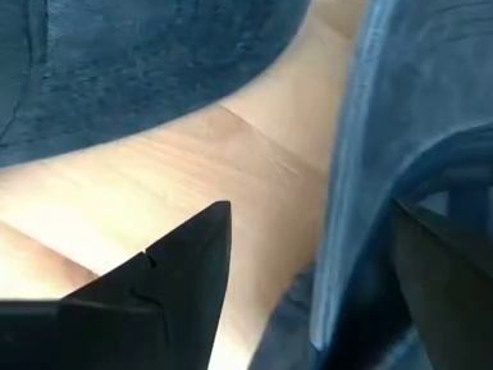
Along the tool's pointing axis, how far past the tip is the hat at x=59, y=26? Looks like 0.025m.
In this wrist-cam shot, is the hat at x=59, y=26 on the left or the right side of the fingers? Pretty sure it's left.
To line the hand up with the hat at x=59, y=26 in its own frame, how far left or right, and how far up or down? Move the gripper 0.070m left and 0.046m up.
